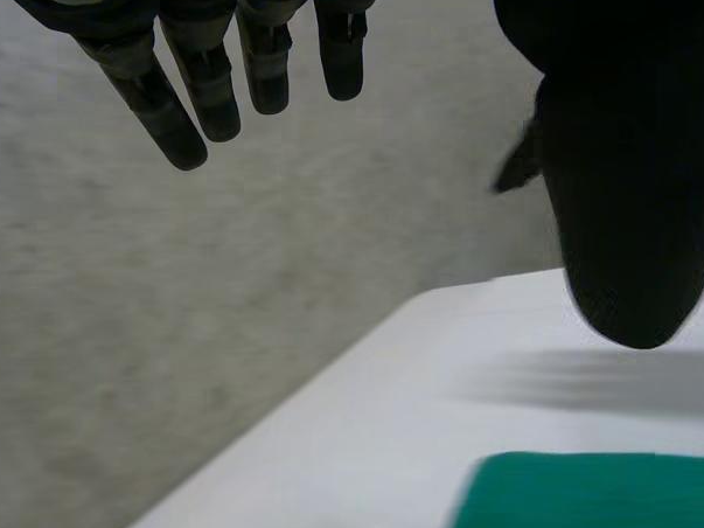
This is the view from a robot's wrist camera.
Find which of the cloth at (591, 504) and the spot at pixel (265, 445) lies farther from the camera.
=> The spot at pixel (265, 445) is further.
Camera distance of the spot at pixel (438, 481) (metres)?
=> 0.369 metres from the camera.
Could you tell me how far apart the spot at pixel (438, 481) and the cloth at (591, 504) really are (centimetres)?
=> Around 15.2 centimetres, point to point.
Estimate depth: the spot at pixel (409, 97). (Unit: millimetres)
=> 981 millimetres, roughly.
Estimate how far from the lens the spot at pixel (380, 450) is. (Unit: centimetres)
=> About 45.1 centimetres from the camera.
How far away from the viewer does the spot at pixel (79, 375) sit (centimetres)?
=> I'd estimate 54.8 centimetres.
